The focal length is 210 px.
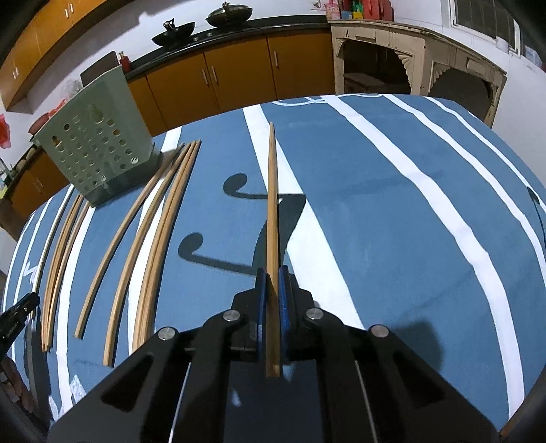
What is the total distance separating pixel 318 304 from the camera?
118mm

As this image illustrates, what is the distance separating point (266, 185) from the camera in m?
0.19

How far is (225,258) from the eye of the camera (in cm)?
14.7

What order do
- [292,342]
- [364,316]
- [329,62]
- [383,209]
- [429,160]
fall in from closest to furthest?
[292,342], [364,316], [383,209], [429,160], [329,62]

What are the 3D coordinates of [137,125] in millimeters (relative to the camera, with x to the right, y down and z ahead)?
(-159, -113, 192)

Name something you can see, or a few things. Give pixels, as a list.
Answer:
- cream wooden stand (410,51)
- holder (95,146)

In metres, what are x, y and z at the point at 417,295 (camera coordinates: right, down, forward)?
(0.095, 0.049, 0.108)

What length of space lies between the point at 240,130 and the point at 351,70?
1.32m

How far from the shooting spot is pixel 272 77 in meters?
1.12

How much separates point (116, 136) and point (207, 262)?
0.18 metres

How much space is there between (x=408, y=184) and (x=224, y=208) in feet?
0.56

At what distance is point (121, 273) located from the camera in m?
0.15

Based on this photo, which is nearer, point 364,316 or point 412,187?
point 364,316

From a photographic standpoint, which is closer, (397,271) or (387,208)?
(397,271)

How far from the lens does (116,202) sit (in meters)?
0.21

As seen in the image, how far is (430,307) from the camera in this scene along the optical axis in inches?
3.94

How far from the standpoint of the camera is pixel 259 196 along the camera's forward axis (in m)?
0.18

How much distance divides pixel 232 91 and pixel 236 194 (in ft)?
4.16
